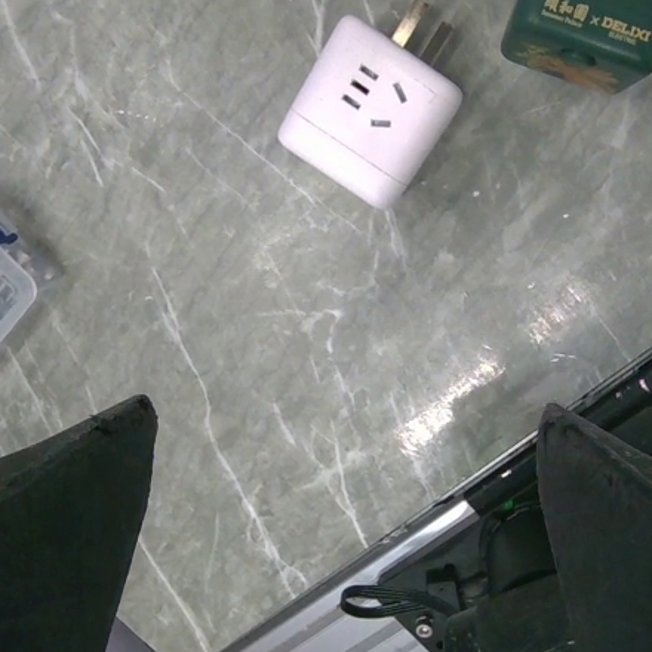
Of the white plug at (375, 104) and the dark green cube plug at (589, 28), the fingers are closer to the white plug.
